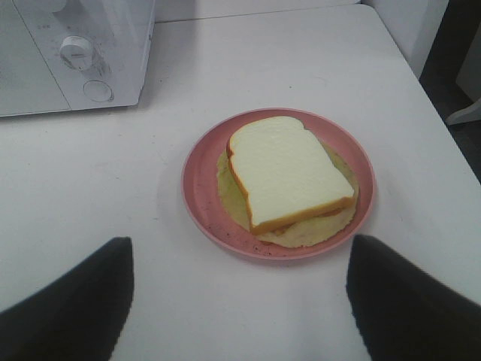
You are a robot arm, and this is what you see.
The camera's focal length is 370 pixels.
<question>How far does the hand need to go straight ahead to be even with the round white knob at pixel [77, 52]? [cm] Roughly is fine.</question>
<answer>35 centimeters or so.</answer>
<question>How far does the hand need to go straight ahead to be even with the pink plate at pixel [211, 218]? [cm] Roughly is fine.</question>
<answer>26 centimeters or so.</answer>
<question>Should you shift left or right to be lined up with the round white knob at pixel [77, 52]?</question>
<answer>From what I can see, left.</answer>
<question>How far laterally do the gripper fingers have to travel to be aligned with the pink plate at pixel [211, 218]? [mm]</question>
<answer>Probably 26 millimeters left.</answer>
